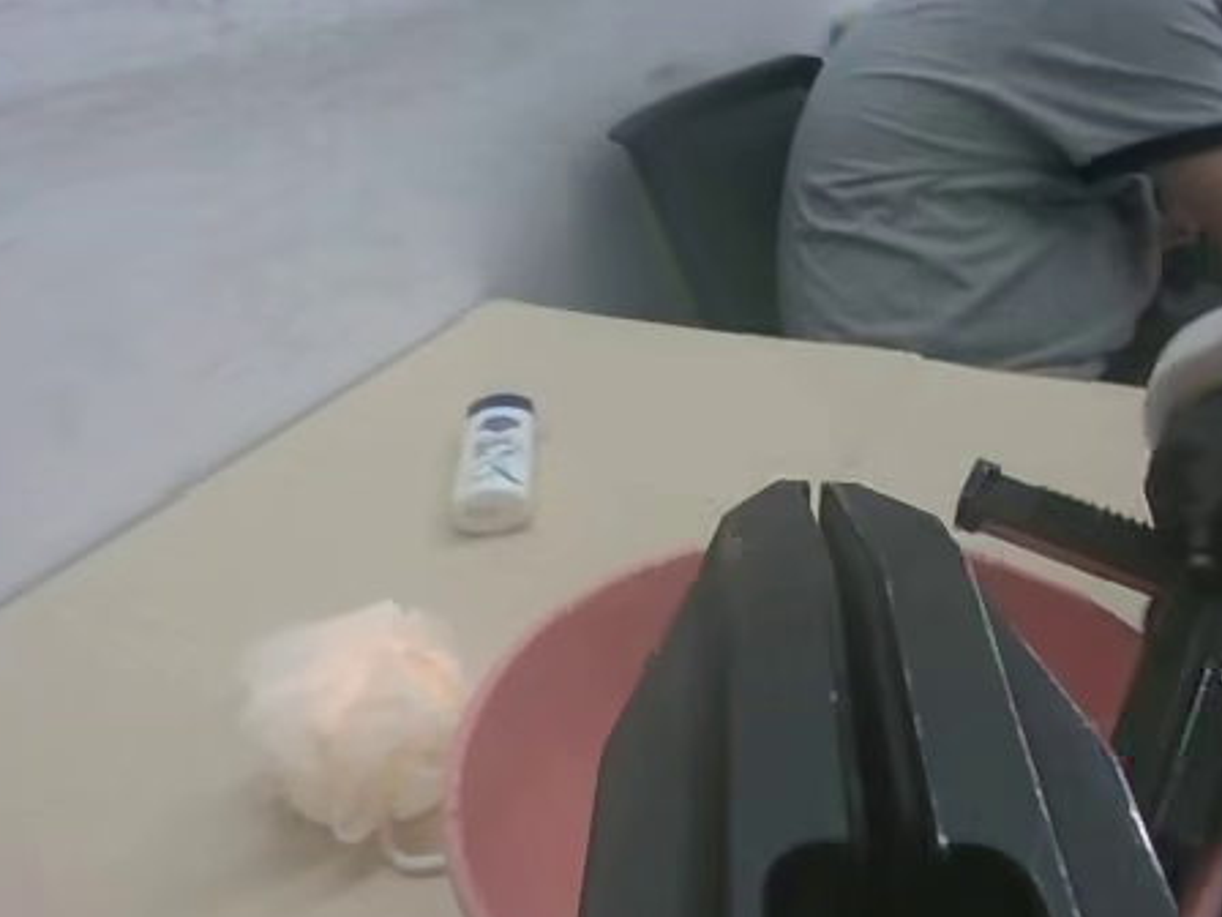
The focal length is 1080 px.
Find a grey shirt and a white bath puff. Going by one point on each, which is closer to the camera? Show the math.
Grey shirt: at (1016, 96), depth: about 88.6 cm
White bath puff: at (355, 708), depth: about 40.3 cm
Depths: 40.3 < 88.6
Closer: white bath puff
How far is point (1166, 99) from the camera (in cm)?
86.5
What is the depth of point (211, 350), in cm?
66.0
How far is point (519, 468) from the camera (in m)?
0.679
